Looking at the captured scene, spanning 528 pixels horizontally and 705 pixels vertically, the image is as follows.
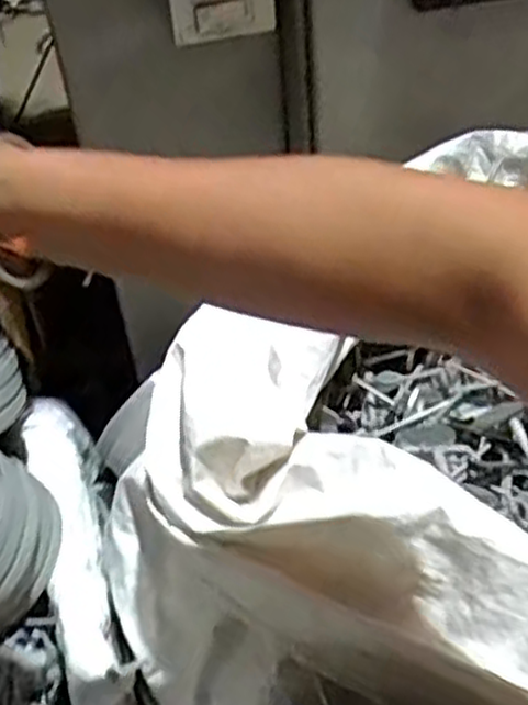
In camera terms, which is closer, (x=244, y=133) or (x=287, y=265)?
(x=287, y=265)

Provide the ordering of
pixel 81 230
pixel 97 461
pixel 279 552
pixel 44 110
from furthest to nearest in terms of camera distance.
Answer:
pixel 97 461, pixel 44 110, pixel 279 552, pixel 81 230

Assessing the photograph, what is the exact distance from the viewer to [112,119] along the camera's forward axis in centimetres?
79.6

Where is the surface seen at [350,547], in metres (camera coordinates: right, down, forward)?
(0.055, 0.123, 0.530)

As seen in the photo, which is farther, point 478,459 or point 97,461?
point 97,461

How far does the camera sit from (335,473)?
0.56 m

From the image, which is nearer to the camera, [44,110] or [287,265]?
[287,265]

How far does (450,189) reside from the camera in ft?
1.04

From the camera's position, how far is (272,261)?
333 millimetres

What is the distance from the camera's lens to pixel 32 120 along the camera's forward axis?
2.535 ft

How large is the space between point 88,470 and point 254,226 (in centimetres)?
73.1

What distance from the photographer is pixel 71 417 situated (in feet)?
3.10

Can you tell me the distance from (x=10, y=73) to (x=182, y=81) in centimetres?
15.1

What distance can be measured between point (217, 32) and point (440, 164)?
22.1 centimetres

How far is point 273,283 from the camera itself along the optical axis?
343 millimetres

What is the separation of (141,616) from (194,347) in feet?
0.83

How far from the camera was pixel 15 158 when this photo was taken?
0.35m

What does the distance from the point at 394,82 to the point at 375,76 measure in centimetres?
3.6

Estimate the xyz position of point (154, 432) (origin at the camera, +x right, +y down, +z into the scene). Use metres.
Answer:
(-0.080, 0.058, 0.612)

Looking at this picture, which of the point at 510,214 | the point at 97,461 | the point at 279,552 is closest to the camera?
the point at 510,214

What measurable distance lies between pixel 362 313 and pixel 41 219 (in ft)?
0.46

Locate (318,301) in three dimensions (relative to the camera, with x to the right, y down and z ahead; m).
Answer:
(0.023, -0.021, 0.344)

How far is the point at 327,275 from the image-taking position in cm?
33.0
